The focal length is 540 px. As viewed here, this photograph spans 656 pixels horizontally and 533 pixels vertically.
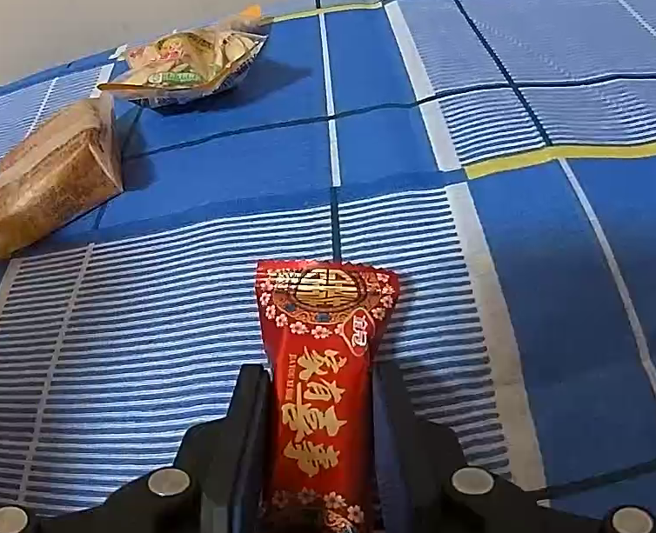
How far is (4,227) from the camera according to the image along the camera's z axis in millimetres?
187

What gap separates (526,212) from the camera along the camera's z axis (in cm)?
15.8

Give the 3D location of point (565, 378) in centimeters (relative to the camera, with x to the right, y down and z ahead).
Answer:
(5.8, 2.8, 12.1)

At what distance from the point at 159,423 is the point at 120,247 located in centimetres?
7.6

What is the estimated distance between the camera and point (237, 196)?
0.623 ft

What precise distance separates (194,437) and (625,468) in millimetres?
94

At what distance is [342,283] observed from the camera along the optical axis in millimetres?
137

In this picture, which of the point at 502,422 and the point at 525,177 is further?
the point at 525,177

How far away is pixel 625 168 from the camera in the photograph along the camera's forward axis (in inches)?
6.36

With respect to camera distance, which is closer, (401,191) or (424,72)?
(401,191)

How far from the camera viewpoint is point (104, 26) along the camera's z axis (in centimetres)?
33.9

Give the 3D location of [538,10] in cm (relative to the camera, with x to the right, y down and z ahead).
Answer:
(11.2, -13.3, 24.3)

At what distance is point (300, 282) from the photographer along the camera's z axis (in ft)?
0.450

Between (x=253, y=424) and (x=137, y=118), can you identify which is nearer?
(x=253, y=424)

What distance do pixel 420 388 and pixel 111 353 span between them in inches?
3.64

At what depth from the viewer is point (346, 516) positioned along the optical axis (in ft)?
0.334

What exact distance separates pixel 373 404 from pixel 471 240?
0.066 meters

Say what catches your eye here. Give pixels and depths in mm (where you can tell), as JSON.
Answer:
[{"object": "yellow-green snack bag", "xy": [191, 63], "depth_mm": 218}, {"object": "clear-wrapped brown cracker pack", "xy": [51, 176]}]
